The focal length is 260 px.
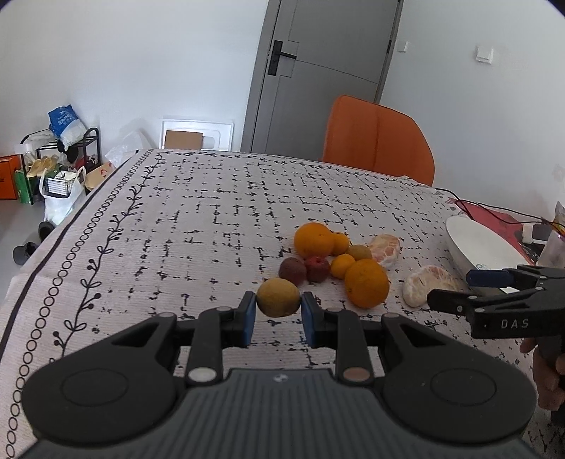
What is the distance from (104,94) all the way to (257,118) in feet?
3.48

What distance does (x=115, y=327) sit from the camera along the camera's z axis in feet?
0.50

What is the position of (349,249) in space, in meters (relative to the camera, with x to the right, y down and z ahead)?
(0.070, 0.014, 0.263)

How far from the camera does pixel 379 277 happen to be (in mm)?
207

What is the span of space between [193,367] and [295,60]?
172.1 centimetres

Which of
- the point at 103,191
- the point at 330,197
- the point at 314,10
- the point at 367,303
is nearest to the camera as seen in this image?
the point at 367,303

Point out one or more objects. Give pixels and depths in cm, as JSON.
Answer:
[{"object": "small yellow-brown fruit", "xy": [278, 297], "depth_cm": 14.6}]

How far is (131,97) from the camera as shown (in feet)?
4.28

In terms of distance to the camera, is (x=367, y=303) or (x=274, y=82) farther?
(x=274, y=82)

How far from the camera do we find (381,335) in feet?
0.30

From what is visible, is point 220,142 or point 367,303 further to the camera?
point 220,142

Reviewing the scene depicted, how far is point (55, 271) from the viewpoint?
0.17 meters

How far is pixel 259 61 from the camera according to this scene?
4.376ft

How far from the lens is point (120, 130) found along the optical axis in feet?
4.60

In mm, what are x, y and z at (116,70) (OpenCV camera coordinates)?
(-1033, -1041, 1170)

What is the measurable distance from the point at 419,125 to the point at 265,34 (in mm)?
1053

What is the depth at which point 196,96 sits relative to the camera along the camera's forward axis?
140.3 centimetres

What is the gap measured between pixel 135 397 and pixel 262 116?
1699mm
